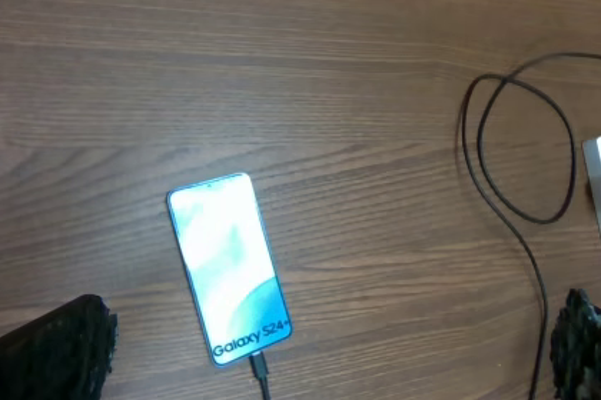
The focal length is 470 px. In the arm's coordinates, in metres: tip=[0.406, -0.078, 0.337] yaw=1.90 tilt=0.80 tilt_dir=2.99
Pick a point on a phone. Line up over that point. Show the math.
Phone: at (218, 222)
Where the gripper would land: (163, 278)
Offset right in the image ~ 0.040 m
Offset up in the image ~ 0.050 m
Image right, in the arm's axes = (cos(yaw), sin(yaw)) = (cos(1.90), sin(1.90)) = (-0.323, 0.946)
Image up, in the arm's axes = (-sin(yaw), cos(yaw)) = (-0.946, -0.323)
Move = offset right * image right + offset up * image up = 0.040 * (-0.323, 0.946) + 0.050 * (-0.946, -0.323) = (-0.060, 0.022) m
Target = tip + move = (0.406, -0.078) + (-0.060, 0.022) = (0.346, -0.056) m
Distance to move = sqrt((-0.060)**2 + 0.022**2) = 0.064 m
Lined up before moving (within 0.02 m)? 0.064 >= 0.02, so no
